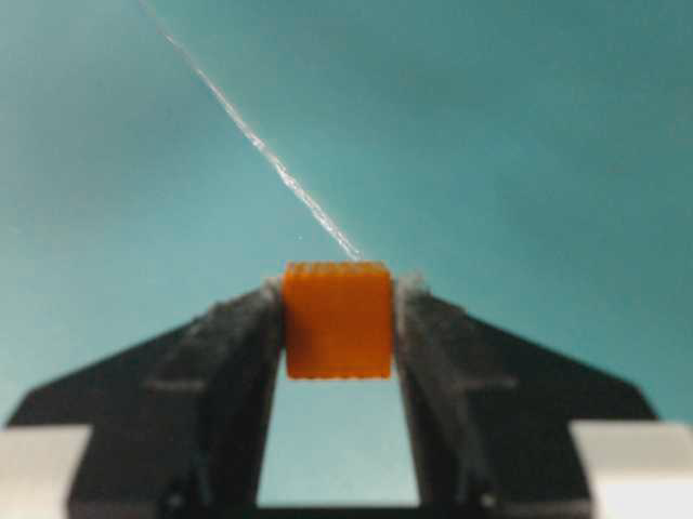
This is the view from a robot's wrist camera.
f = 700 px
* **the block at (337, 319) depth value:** 151mm
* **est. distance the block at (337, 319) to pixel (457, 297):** 218mm
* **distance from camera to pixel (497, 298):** 361mm
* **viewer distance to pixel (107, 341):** 349mm
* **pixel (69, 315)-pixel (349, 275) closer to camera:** pixel (349, 275)
